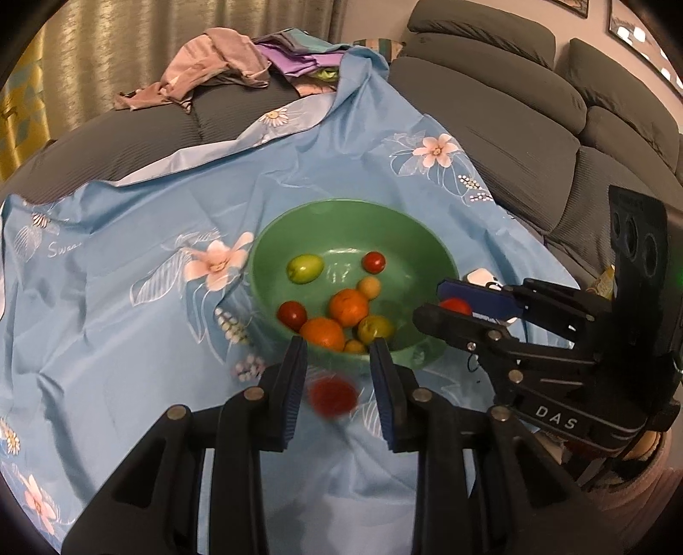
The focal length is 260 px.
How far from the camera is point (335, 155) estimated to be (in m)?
0.579

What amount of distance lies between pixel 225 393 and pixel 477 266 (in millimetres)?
395

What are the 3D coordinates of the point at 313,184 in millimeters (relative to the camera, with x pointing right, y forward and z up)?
(-55, 475, 180)

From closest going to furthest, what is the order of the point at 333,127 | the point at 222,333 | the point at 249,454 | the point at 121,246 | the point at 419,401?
the point at 249,454 < the point at 419,401 < the point at 222,333 < the point at 121,246 < the point at 333,127

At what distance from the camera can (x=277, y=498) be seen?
144mm

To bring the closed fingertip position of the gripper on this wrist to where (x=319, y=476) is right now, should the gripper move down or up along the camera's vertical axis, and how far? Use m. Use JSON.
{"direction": "down", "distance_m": 0.120}

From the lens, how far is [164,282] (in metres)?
0.265

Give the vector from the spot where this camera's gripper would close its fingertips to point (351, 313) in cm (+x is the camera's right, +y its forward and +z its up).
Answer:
(0.9, 12.7, 0.1)

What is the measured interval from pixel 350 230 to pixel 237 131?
39.9cm

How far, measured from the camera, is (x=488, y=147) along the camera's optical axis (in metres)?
0.550

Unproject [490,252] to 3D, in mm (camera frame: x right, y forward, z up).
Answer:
(259, 407, 47)

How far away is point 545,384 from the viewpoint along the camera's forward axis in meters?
0.075

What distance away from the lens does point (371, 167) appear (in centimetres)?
56.7

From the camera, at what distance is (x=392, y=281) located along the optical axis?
1.069ft

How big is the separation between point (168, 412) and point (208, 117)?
605 mm

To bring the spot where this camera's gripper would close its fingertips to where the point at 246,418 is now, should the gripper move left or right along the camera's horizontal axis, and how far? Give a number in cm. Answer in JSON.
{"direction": "left", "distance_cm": 2.7}

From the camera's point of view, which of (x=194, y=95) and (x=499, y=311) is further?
(x=194, y=95)

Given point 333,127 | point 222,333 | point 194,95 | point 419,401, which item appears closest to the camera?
point 419,401

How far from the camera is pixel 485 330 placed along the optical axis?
11.3cm

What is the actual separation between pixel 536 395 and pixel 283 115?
62.4 cm

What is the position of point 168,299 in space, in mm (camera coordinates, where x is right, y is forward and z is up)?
(-209, 264, -25)

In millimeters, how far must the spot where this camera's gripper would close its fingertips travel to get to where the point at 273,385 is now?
54

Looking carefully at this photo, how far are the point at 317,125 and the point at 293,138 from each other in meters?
0.071

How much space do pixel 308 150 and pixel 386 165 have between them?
0.606ft

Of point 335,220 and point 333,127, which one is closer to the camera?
point 335,220

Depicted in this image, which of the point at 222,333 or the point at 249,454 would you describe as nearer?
the point at 249,454

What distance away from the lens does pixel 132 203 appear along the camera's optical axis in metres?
0.385
